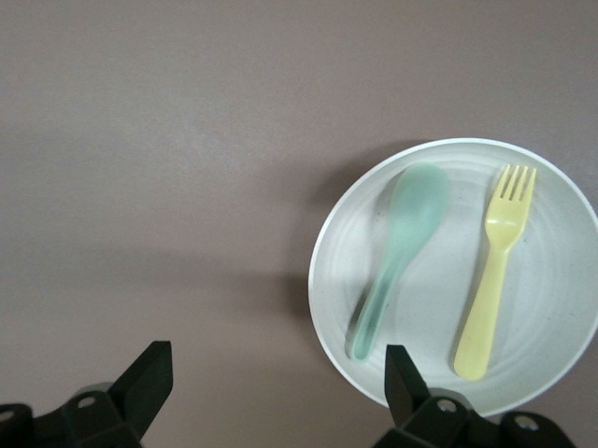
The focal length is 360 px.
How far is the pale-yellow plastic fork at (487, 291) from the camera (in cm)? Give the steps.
True size ≈ 16.1 cm
Opposite edges: (465, 379), (519, 165)
Apparent size = √((519 - 465)² + (379 - 165)²) = 221 px
Depth = focal length × true size / apparent size = 360 × 16.1 / 221 = 26.2 cm
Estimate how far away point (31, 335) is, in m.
0.28
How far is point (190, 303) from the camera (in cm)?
27.6
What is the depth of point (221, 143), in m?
0.26
